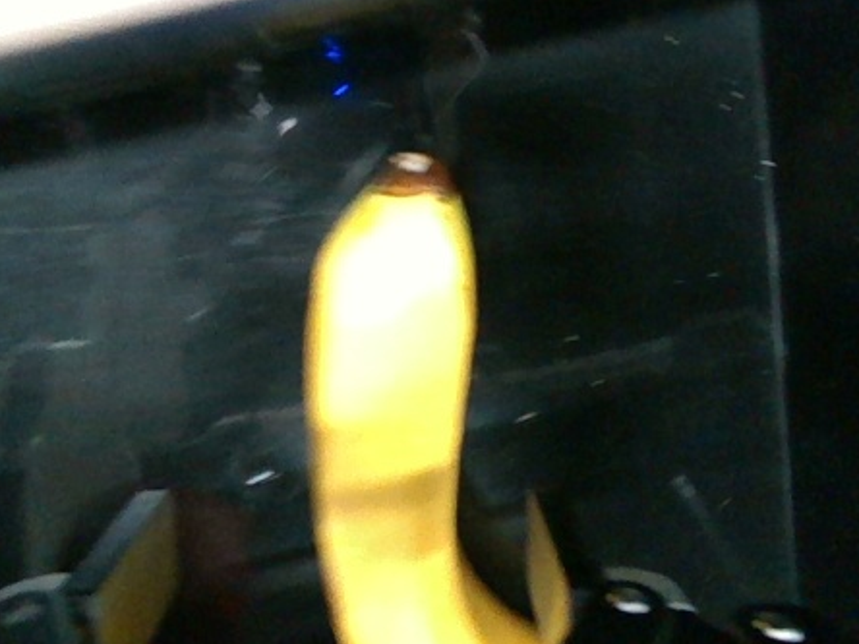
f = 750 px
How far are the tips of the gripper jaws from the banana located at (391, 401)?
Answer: roughly 2.7 centimetres
